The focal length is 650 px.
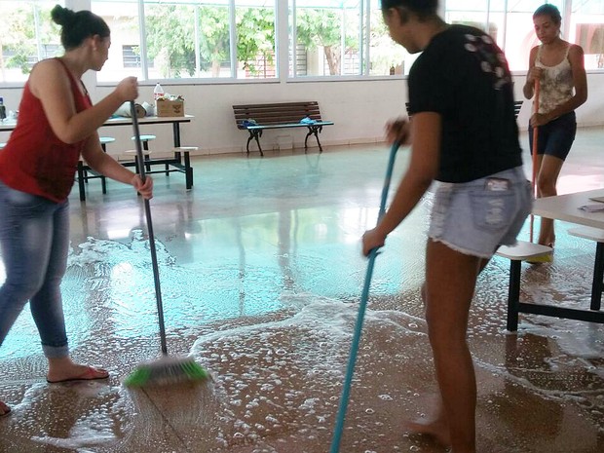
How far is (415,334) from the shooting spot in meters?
3.06

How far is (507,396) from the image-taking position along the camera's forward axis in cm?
248

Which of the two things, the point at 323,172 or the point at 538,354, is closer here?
the point at 538,354

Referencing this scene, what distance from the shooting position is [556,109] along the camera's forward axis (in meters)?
3.98

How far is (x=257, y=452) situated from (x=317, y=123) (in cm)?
815

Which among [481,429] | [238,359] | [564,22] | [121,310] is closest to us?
[481,429]

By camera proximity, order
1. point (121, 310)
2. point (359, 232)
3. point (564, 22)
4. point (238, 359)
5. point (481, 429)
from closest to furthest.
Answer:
point (481, 429) < point (238, 359) < point (121, 310) < point (359, 232) < point (564, 22)

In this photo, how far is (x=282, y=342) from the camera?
9.82 feet

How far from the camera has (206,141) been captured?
9805 mm

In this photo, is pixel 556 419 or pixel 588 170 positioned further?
pixel 588 170

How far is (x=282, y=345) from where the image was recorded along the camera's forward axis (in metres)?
2.96

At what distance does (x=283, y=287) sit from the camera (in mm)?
3744

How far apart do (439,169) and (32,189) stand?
139cm

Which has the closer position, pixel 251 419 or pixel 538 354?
pixel 251 419

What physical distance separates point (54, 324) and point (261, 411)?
896mm

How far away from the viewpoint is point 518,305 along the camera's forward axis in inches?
120

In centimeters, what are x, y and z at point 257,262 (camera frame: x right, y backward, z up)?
(-29, -425, -24)

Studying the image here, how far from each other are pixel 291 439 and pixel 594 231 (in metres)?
2.06

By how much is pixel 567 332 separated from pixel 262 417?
161 centimetres

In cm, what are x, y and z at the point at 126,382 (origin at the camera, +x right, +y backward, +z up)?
(-71, -262, -63)

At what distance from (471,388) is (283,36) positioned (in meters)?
9.00

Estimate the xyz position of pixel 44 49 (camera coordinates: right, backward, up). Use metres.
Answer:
(-3.53, -8.84, 2.43)

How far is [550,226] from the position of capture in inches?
170
